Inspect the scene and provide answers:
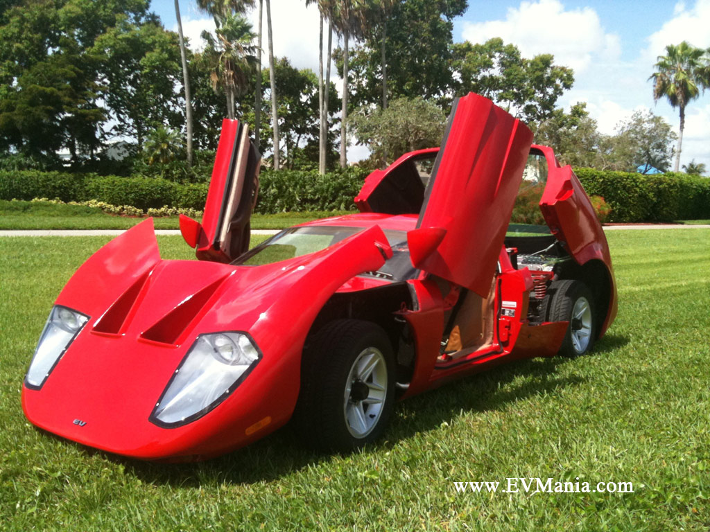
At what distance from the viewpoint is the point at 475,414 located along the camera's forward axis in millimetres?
3867

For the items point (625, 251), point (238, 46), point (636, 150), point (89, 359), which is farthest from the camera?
point (636, 150)

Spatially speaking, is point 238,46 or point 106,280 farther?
point 238,46

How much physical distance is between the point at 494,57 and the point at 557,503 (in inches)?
1940

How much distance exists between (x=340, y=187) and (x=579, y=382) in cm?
2594

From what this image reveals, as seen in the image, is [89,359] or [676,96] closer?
[89,359]

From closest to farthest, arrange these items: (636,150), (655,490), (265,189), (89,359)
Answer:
(655,490)
(89,359)
(265,189)
(636,150)

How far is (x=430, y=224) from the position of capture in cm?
384

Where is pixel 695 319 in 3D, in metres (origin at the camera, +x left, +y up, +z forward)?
(-3.71, -0.59, 6.93)

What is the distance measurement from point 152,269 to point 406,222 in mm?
1932

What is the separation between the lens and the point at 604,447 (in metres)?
3.19

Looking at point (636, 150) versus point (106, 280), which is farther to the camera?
point (636, 150)

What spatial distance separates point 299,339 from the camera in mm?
2984

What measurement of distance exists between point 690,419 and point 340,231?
2.54 meters

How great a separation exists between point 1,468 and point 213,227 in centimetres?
213

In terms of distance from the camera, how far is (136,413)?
2.82 meters

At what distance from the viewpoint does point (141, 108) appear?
4425cm

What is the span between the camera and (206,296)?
3289 millimetres

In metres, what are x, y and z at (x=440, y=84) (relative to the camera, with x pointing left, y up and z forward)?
(-6.41, 13.62, 47.50)

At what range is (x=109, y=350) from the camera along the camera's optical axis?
318 centimetres

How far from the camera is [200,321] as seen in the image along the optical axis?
3129mm

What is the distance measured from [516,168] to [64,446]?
3178mm

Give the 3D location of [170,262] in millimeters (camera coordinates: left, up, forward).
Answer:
(1079, 18, 3707)
